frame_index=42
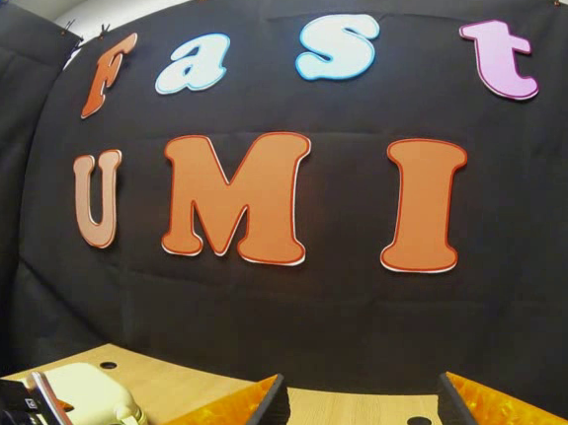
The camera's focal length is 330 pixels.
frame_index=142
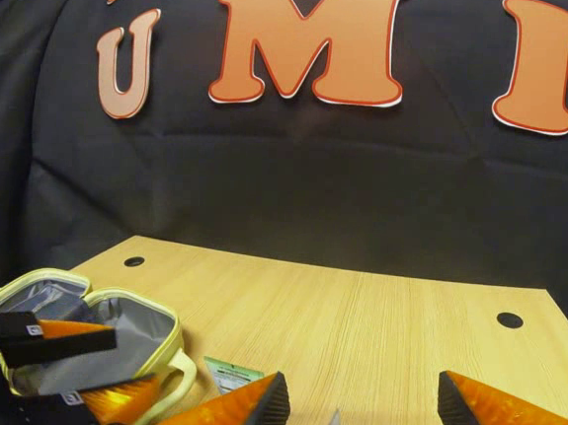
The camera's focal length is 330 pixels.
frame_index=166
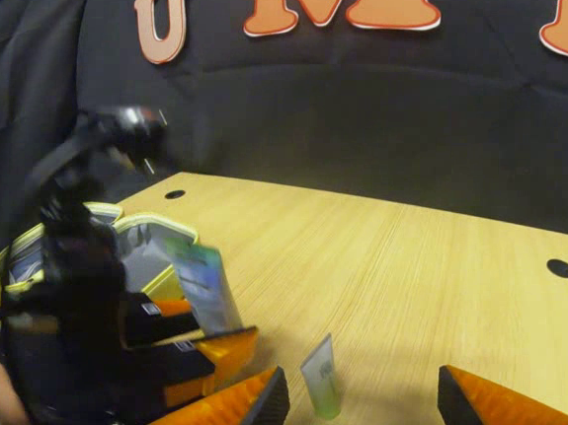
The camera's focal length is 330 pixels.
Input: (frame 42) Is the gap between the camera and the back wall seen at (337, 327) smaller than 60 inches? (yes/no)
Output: Yes.
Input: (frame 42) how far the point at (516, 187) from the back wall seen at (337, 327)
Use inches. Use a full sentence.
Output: The real-world distance between the point at (516, 187) and the back wall seen at (337, 327) is approximately 18.9 inches.
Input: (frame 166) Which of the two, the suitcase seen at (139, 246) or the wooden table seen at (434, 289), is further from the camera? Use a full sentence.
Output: Between the suitcase seen at (139, 246) and the wooden table seen at (434, 289), the one lying at greater depth is the suitcase.
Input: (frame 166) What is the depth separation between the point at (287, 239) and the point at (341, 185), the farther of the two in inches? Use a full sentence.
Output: Depth-wise, the point at (341, 185) exceeds the point at (287, 239) by 5.2 inches.
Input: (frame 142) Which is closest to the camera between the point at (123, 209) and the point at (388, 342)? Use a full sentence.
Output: When the point at (123, 209) and the point at (388, 342) are compared by distance to the camera, the closer is the point at (388, 342).
